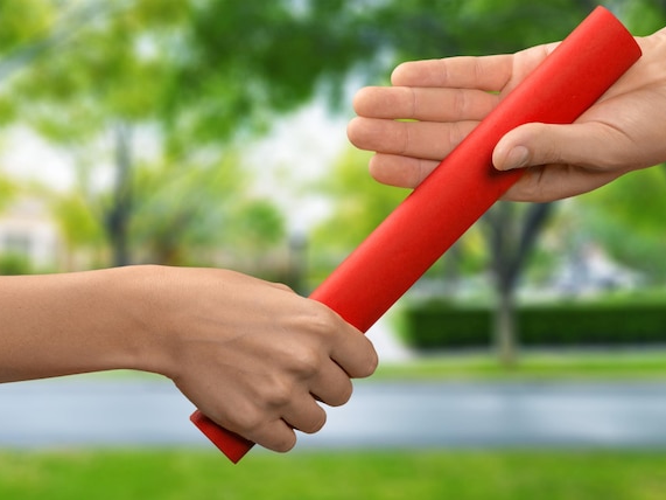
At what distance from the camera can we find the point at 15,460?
856 centimetres

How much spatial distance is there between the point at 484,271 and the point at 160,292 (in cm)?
4062

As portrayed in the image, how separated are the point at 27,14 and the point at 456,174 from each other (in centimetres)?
1063

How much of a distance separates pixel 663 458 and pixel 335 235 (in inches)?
1169

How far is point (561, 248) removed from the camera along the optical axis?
41616 millimetres

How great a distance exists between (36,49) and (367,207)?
1484 centimetres

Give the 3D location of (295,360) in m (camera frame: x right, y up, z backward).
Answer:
(-0.06, -0.17, -1.38)

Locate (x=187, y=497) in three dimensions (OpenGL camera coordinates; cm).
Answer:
(-115, -194, -708)

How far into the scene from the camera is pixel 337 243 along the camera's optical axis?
40.9 m

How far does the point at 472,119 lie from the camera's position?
186 centimetres

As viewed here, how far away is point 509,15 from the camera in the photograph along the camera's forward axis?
25.8 feet

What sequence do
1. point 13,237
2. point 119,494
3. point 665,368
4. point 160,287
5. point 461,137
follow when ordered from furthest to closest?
point 13,237 > point 665,368 > point 119,494 > point 461,137 > point 160,287

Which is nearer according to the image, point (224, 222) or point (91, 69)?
point (91, 69)

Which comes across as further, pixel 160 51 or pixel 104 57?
pixel 160 51

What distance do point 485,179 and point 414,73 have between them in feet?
1.16

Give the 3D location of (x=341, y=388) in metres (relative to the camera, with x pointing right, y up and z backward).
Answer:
(0.01, -0.22, -1.45)

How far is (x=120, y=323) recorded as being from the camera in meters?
1.39

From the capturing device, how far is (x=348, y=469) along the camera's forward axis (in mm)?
8010

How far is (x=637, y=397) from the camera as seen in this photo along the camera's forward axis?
519 inches

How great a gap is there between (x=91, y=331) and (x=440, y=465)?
282 inches

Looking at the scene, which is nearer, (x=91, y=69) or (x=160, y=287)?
(x=160, y=287)

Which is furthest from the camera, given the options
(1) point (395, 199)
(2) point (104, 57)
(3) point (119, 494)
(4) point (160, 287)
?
(1) point (395, 199)

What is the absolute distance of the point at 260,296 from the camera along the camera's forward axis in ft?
4.59
